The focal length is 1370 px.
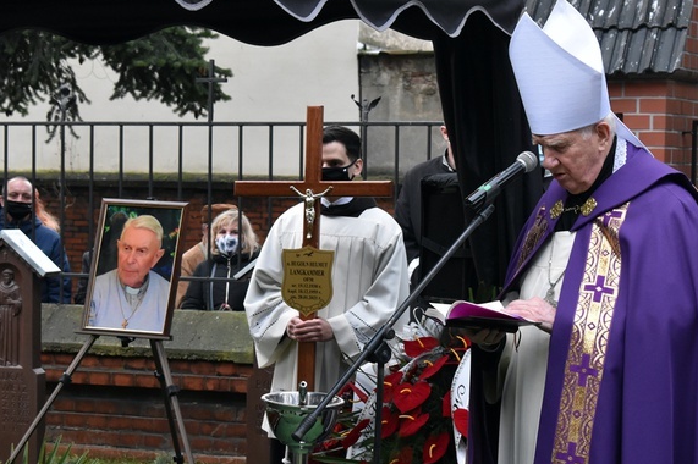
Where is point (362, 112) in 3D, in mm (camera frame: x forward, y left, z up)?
(8271, -80, 715)

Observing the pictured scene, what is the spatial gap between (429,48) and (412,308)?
39.9 ft

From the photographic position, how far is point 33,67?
11.9m

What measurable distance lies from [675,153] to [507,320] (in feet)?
12.7

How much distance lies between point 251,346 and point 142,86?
237 inches

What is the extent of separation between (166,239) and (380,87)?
35.7ft

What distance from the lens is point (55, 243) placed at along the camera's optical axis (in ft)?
27.5

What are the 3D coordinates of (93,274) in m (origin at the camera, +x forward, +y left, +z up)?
(6.16, 1.15, -0.19)

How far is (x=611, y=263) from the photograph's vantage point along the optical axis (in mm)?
3599

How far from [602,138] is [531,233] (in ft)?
1.37

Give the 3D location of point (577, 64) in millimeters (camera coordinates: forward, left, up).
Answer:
(3657, -604, 444)

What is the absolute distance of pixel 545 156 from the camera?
12.0 feet

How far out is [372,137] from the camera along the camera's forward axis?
15.9 m

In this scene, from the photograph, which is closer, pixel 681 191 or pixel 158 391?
pixel 681 191

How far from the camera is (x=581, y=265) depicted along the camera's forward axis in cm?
364

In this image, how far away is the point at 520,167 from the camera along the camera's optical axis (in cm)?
374

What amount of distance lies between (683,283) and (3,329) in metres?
4.10

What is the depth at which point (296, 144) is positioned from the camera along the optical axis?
57.4 ft

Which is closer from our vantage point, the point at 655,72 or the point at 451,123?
the point at 451,123

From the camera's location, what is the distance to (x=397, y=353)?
4.98m

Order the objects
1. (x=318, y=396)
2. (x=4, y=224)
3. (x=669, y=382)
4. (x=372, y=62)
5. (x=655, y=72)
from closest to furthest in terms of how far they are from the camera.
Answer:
(x=669, y=382), (x=318, y=396), (x=655, y=72), (x=4, y=224), (x=372, y=62)

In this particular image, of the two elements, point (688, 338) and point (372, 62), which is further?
point (372, 62)

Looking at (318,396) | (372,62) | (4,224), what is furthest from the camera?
(372,62)
